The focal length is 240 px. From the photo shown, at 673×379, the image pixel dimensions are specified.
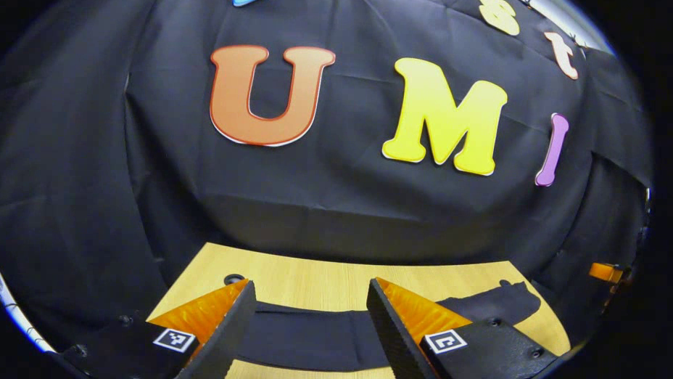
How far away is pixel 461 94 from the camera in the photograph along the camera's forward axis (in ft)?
1.614

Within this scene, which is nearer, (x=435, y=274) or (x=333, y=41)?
(x=333, y=41)

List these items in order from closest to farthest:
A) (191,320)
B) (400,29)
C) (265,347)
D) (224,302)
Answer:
(191,320), (224,302), (265,347), (400,29)

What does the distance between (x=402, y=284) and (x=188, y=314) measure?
62.1cm

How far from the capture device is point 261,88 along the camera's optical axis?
49.1 cm

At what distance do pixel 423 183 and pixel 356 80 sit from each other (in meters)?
0.334

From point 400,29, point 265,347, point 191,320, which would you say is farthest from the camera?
point 400,29

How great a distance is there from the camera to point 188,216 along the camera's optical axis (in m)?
0.614

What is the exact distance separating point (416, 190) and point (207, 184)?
1.843 ft

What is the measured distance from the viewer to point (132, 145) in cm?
47.7

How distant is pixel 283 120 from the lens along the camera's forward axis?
519 mm

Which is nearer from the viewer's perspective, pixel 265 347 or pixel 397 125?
pixel 265 347

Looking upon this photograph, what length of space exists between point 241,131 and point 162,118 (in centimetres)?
25.0

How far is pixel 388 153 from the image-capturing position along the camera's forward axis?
54.8cm

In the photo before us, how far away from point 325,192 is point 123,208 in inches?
24.89

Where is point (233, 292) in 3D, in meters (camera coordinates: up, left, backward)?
(-0.069, 0.059, -0.114)

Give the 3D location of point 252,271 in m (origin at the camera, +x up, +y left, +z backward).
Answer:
(-0.248, 0.218, -0.549)

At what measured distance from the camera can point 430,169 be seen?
0.570 m

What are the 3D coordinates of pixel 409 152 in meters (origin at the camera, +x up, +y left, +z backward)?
(0.105, -0.181, -0.548)

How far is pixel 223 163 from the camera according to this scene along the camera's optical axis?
1.797 feet

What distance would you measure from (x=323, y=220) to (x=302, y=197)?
0.297 feet

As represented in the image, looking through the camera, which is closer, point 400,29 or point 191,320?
point 191,320

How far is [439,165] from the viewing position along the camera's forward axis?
0.568 meters
